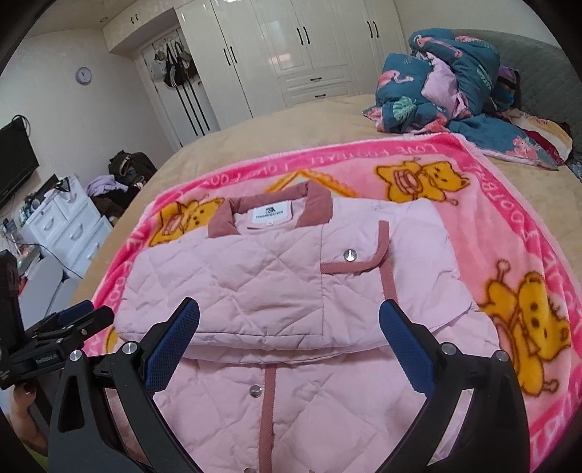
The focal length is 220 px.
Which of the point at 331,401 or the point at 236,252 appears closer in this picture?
the point at 331,401

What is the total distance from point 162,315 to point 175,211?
1.338ft

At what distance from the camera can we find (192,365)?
0.757 ft

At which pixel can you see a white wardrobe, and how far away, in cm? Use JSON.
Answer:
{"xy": [298, 47], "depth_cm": 171.6}

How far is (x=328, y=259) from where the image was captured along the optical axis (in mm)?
242

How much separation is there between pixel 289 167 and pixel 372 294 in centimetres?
47.6

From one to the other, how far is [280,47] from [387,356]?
2.632m

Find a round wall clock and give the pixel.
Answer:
[84,75]

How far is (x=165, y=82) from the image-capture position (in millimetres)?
2178

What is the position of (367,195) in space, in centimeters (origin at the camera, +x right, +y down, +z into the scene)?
(16.0, -8.9, 43.3)

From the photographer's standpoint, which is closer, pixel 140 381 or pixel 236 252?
pixel 140 381

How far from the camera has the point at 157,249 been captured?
1.175 ft

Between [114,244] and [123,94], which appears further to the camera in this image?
[123,94]

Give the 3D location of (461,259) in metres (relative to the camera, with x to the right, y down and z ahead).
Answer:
(0.256, 0.030, 0.258)

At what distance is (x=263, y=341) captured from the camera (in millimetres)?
206

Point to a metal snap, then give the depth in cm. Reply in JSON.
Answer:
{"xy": [349, 255], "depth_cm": 23.3}

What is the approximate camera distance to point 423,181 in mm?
408

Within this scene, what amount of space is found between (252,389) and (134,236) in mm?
522

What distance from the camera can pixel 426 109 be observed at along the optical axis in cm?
57.1

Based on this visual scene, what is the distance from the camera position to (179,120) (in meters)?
2.666

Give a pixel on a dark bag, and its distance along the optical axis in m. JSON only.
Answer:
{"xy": [131, 164], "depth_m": 1.690}
